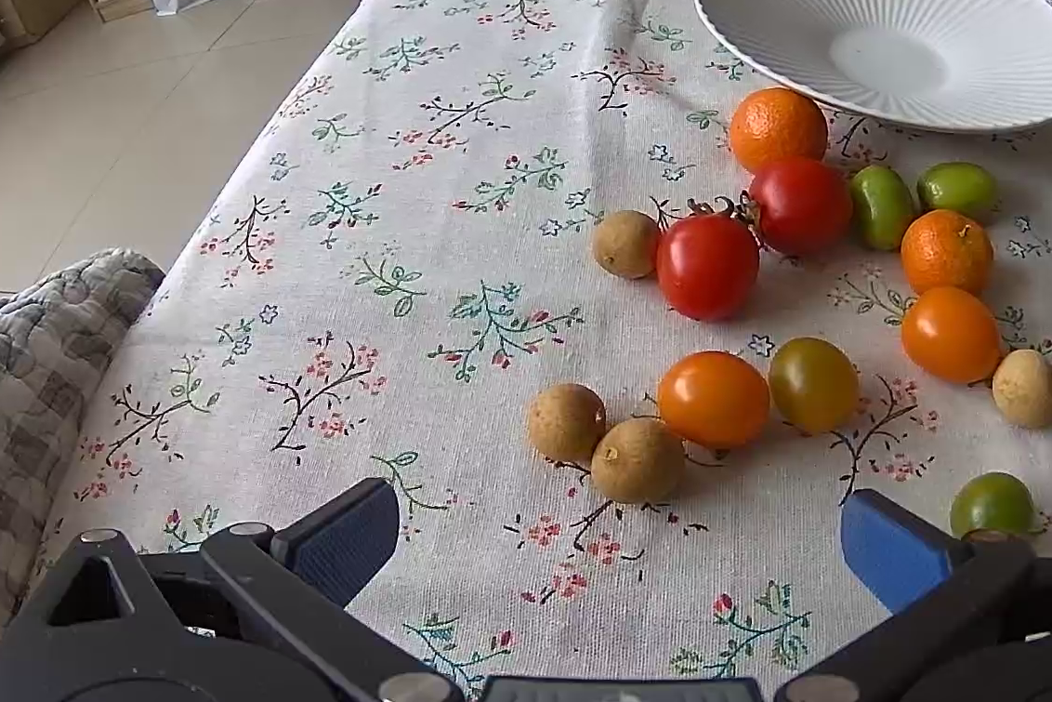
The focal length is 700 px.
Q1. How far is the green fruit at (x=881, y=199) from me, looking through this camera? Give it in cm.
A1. 25.2

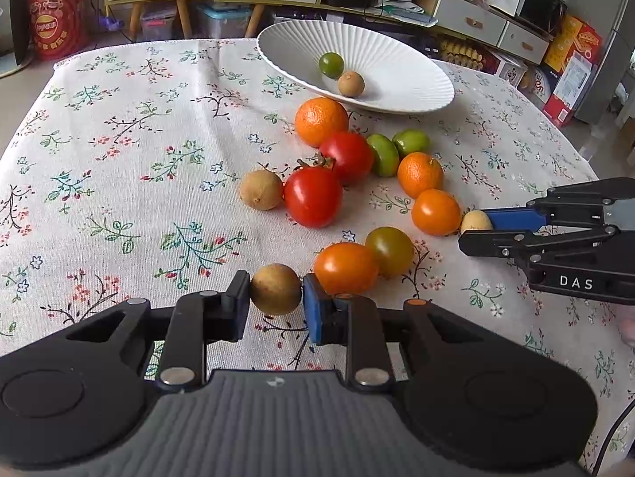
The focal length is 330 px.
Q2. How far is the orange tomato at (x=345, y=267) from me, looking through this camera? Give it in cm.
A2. 16.4

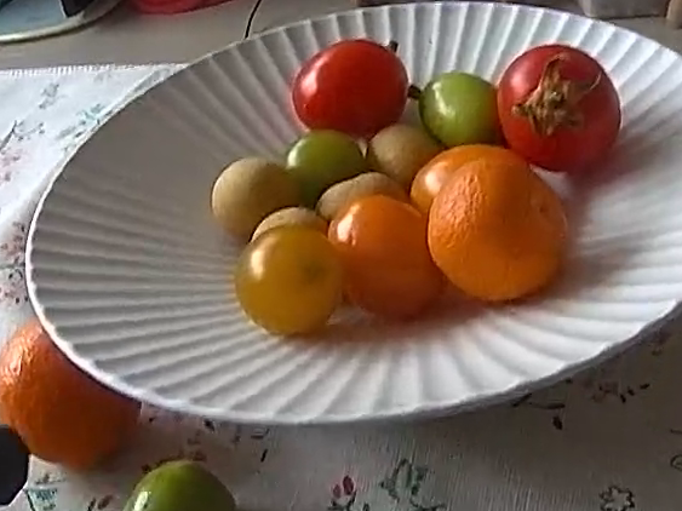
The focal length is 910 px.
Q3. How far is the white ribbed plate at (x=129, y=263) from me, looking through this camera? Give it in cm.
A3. 24.6

